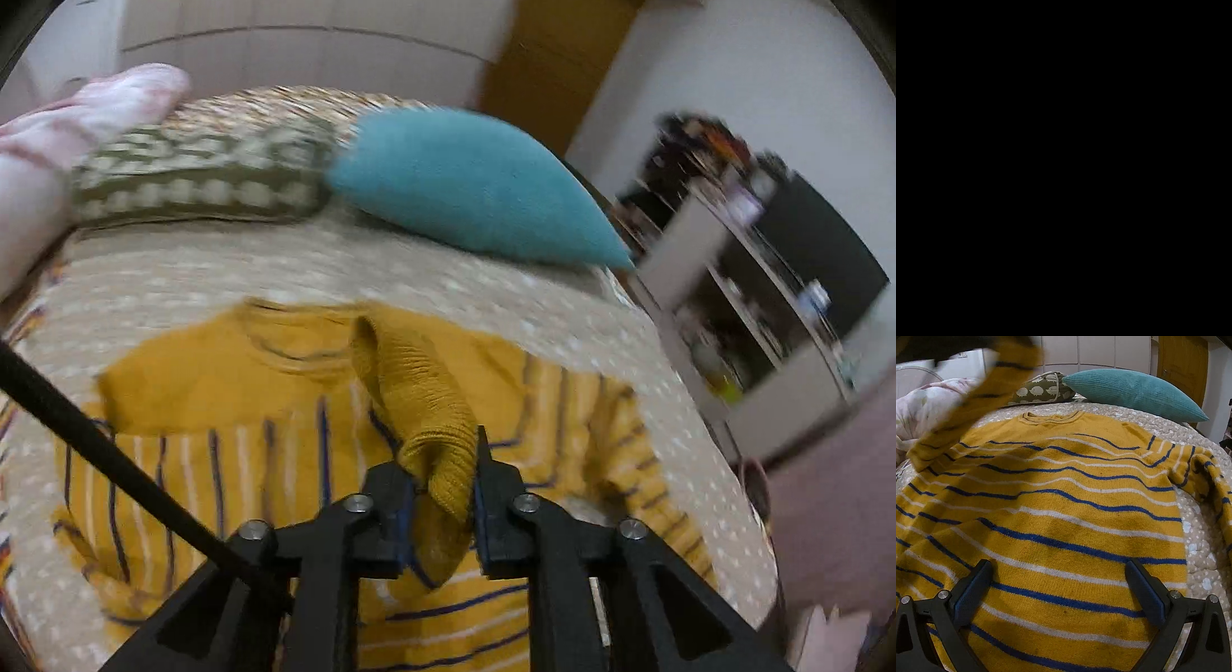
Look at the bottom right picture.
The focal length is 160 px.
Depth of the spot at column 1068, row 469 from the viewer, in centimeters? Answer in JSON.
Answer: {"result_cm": 16.0}
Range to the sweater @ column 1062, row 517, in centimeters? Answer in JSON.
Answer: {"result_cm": 11.9}
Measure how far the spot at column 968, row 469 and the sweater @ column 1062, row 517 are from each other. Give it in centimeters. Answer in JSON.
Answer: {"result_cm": 16.1}
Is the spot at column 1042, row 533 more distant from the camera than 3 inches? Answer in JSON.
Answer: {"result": true}
